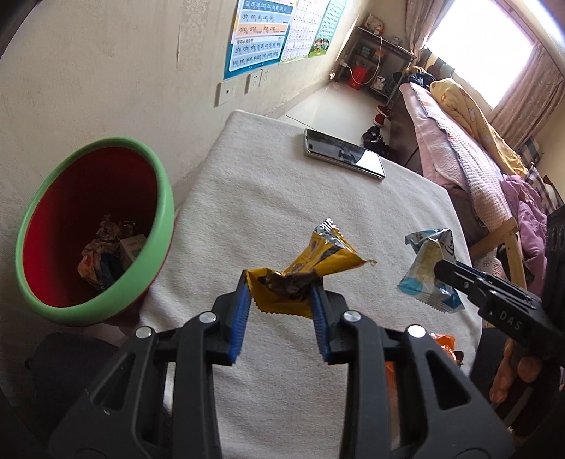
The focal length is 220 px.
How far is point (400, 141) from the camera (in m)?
1.125
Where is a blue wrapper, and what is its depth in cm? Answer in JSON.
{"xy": [432, 246], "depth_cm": 16.7}
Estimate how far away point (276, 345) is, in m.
0.185
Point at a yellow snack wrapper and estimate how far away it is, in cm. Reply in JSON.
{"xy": [328, 254], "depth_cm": 11.1}
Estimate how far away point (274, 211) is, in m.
0.269
